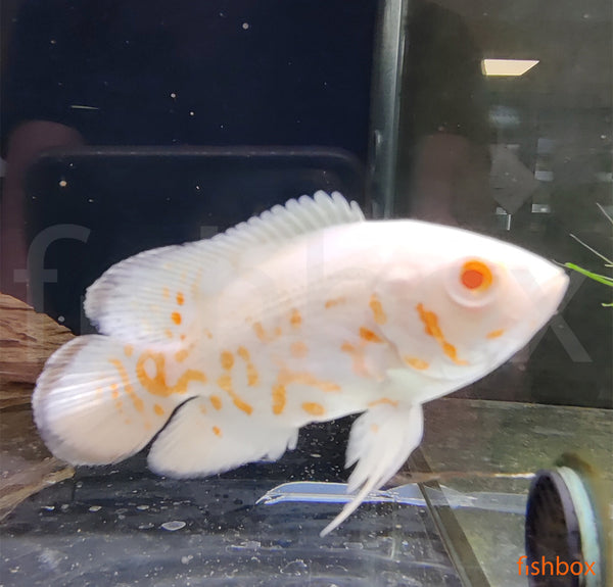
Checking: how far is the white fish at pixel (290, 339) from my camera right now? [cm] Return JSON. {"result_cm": 21.6}
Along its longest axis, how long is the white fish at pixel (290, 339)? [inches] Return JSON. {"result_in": 5.7}
